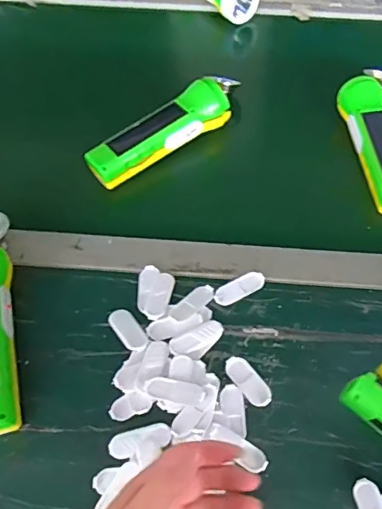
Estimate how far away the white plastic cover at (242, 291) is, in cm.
47.8
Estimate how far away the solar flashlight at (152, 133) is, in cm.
56.0
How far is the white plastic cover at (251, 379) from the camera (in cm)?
43.3
